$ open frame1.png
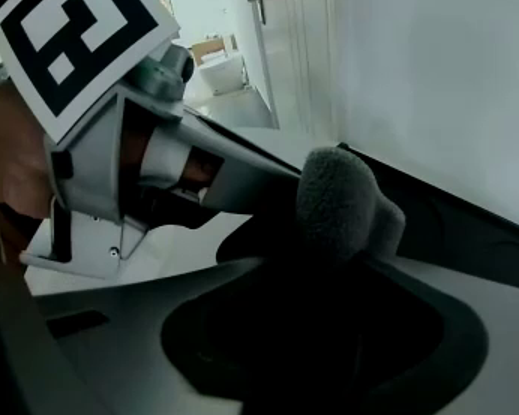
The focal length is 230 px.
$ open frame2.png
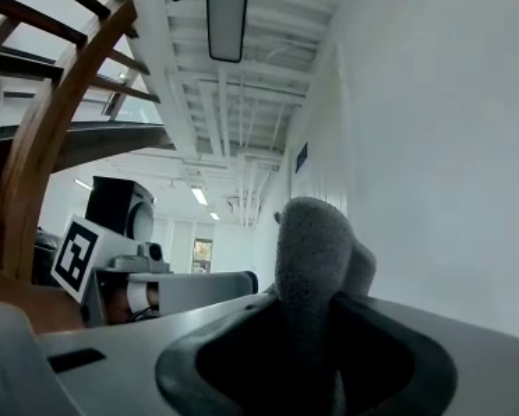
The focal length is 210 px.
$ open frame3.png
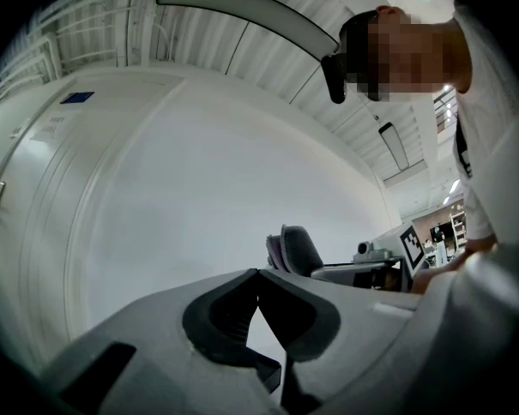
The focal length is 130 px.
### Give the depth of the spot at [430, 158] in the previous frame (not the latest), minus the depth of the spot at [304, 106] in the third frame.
-88.1 cm.

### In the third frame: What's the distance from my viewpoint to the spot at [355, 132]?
Around 142.1 cm.

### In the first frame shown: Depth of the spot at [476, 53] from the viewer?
Around 12.5 cm.

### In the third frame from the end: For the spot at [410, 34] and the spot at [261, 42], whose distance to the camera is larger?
The spot at [261, 42].

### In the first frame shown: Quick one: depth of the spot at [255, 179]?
Around 12.4 cm.

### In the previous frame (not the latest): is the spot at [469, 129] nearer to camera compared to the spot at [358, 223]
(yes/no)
Yes.

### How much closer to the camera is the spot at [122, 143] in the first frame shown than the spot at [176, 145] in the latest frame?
33.6 cm.

